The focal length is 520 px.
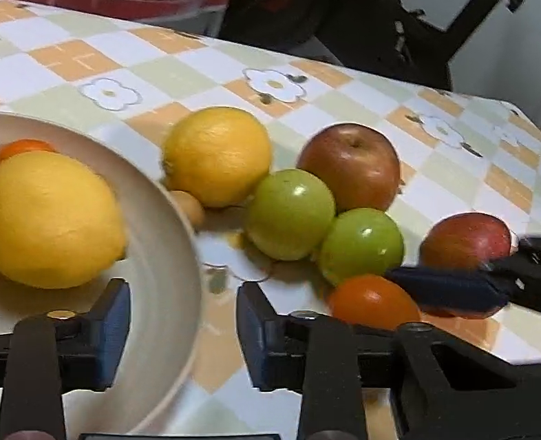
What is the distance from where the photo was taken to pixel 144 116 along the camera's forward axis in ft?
1.08

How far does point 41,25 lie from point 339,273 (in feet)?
1.04

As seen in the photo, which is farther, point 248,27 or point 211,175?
point 248,27

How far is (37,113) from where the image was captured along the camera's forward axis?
0.29 meters

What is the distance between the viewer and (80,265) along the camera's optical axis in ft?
0.61

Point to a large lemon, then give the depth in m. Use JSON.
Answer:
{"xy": [50, 219], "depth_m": 0.175}

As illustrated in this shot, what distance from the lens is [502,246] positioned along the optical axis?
26.7 centimetres

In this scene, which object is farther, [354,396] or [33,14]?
[33,14]

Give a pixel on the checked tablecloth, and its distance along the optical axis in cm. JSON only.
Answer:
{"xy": [54, 71], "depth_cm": 33.3}

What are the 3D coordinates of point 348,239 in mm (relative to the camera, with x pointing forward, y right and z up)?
(258, 40, -10)

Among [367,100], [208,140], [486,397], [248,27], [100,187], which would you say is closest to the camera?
[486,397]

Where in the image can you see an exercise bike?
(374, 13)

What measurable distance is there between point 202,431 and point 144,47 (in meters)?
0.33

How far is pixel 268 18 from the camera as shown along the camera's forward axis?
1373 millimetres

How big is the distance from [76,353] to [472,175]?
0.41 metres

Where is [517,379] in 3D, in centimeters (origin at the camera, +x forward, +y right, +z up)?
(7.6, 4.2, -2.7)

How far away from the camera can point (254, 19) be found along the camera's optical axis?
1.39 metres

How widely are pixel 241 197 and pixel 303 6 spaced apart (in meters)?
1.19

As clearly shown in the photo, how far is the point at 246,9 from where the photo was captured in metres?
1.38

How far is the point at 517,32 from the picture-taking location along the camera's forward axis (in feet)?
4.20
